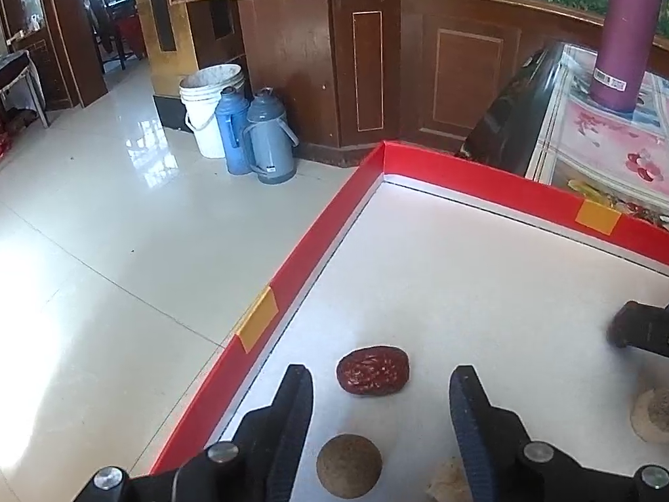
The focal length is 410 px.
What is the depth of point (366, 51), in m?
1.278
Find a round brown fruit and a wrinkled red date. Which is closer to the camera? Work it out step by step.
Round brown fruit: at (349, 465), depth ≈ 12.0 cm
Wrinkled red date: at (372, 370), depth ≈ 15.0 cm
Compare the depths: 12.0 < 15.0
Closer to the camera: round brown fruit
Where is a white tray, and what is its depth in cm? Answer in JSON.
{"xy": [490, 273], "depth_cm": 20.1}
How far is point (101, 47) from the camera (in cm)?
294.3
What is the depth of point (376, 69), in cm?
133.7
